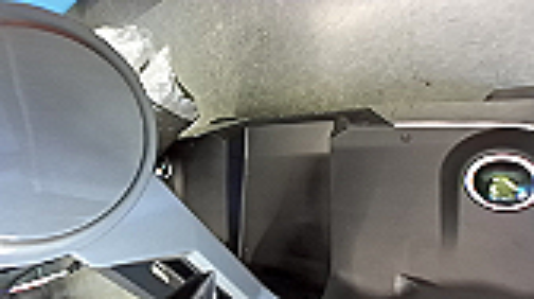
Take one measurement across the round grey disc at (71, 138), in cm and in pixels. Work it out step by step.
True span ≈ 12.1 cm
Edge pixels: (71, 39), (71, 230)
Span in pixels = 230 - 39 = 191 px
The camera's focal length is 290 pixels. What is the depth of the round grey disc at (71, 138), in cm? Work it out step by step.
Depth = focal length · true span / span in pixels = 290 · 12.1 / 191 = 18.4 cm
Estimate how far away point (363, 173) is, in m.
0.343
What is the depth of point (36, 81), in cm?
16.4
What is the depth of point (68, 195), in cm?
17.7
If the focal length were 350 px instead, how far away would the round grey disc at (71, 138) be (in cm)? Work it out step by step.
Depth = focal length · true span / span in pixels = 350 · 12.1 / 191 = 22.2 cm
